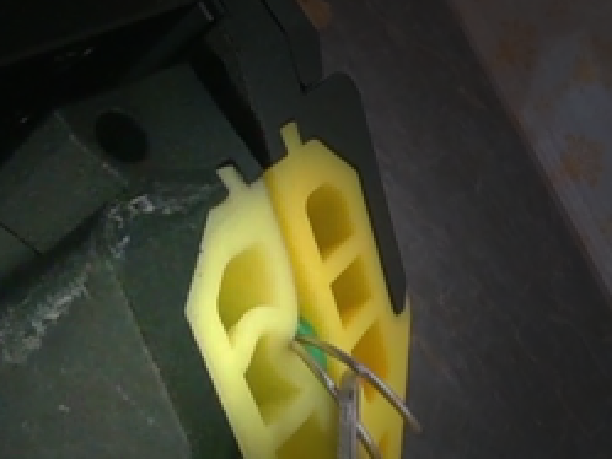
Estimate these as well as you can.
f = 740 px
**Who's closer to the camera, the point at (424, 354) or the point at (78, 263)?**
The point at (78, 263), it seems.

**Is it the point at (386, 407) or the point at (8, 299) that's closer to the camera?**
The closer one is the point at (8, 299).

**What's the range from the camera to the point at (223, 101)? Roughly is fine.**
Estimated at 9cm.

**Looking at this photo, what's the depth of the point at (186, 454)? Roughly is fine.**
I'd estimate 8cm.

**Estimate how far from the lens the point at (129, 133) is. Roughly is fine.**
The point at (129, 133) sits about 8cm away.

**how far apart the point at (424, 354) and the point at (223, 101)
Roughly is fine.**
47cm

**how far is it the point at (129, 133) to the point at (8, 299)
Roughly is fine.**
~2cm

